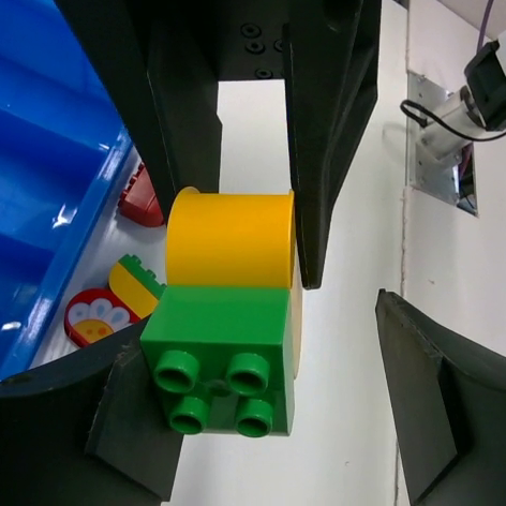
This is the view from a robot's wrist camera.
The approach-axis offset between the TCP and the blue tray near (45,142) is 177 millimetres.
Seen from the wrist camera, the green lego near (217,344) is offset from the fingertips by 14 millimetres to the left.
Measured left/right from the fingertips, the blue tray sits 185 millimetres to the left.
